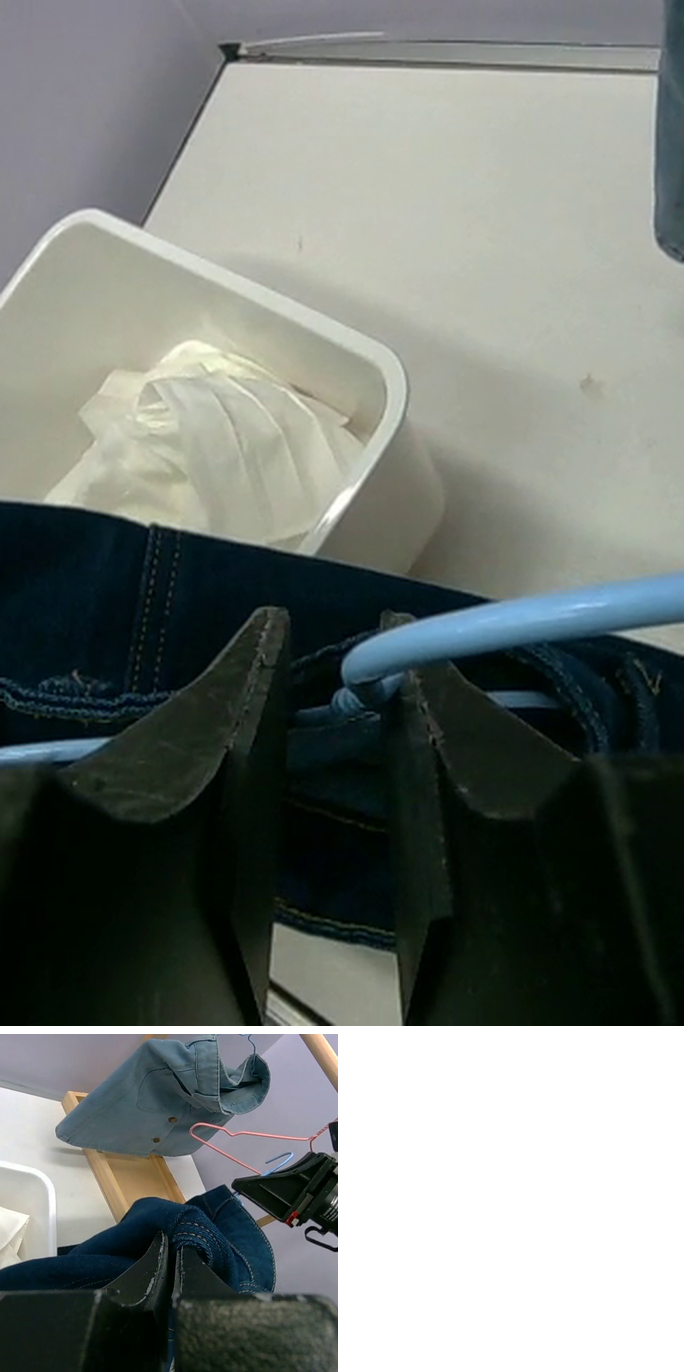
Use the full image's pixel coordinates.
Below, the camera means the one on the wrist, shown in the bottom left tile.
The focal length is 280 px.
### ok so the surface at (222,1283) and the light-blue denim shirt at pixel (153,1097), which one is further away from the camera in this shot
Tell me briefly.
The light-blue denim shirt at pixel (153,1097).

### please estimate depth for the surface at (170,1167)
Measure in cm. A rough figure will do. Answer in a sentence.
That's 99 cm.

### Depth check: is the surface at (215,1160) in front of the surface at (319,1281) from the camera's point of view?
nope

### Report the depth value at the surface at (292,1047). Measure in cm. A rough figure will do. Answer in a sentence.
The camera is 86 cm from the surface at (292,1047).

